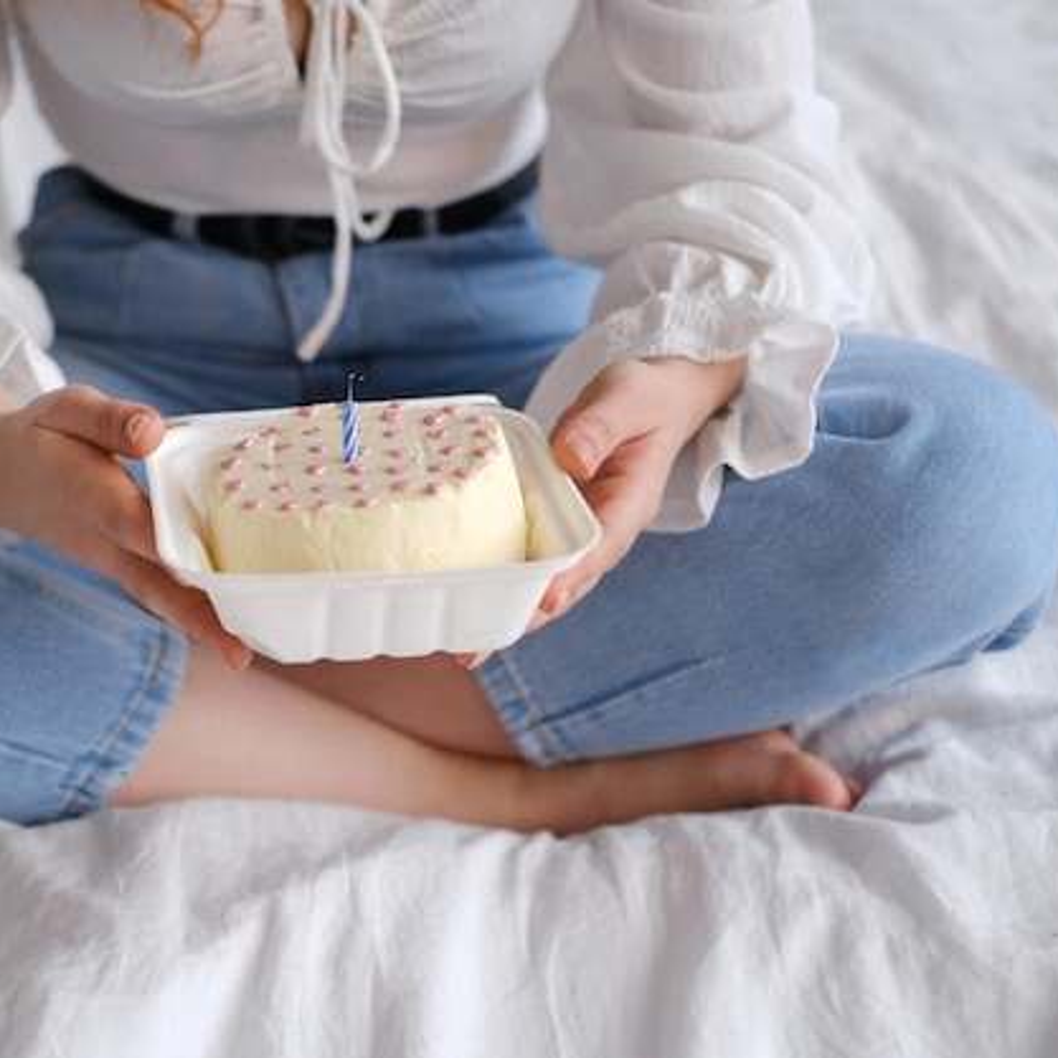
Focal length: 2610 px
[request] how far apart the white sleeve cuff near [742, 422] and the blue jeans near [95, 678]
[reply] About 28.9 centimeters
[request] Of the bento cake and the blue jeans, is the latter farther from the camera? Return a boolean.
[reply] True
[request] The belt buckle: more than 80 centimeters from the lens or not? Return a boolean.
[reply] True
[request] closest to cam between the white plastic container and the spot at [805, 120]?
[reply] The white plastic container
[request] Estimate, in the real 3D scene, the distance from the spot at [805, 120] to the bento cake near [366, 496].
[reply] About 35.1 centimeters
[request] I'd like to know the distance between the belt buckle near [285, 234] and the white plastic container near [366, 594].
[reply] About 38.4 centimeters
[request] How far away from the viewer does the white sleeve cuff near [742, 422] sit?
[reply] About 107.0 centimeters
